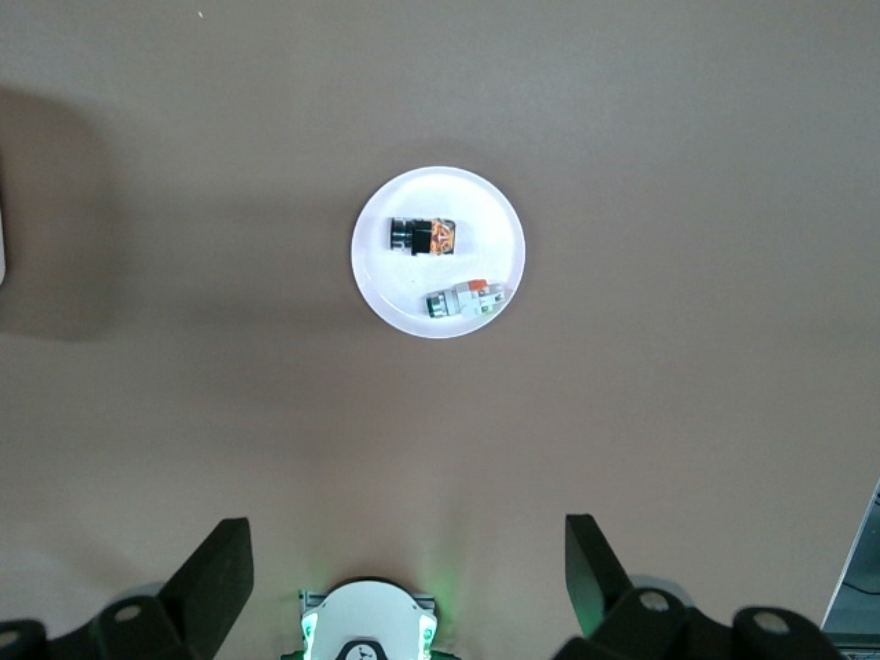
Can you estimate how wide the white plate at pixel (395, 281) actually is? A rough figure will do. Answer: The true width of the white plate at pixel (395, 281) is 19 centimetres.
The white plate at pixel (395, 281) is how far from the camera? A rough figure will do. Answer: From where the picture was taken, the white plate at pixel (395, 281) is about 59 centimetres away.
